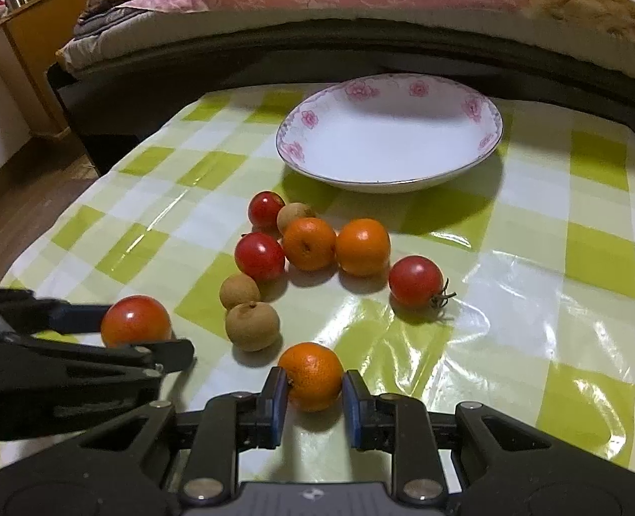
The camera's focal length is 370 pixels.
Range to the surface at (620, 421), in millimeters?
From the lens, the surface at (620, 421) is about 126 millimeters away.
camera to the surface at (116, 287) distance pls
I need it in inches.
Along the camera's viewing axis, the surface at (116, 287) is 10.3 inches out.
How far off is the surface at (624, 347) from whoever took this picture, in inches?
From the lens, the surface at (624, 347) is about 5.9 inches away.
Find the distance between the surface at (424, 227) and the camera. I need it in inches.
The estimated depth of the surface at (424, 227) from the camera is 9.5 inches.
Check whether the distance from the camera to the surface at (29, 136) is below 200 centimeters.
Yes
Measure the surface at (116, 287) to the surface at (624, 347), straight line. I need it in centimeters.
Measured point to point, the surface at (116, 287) and the surface at (624, 347) are 34.8 centimeters apart.
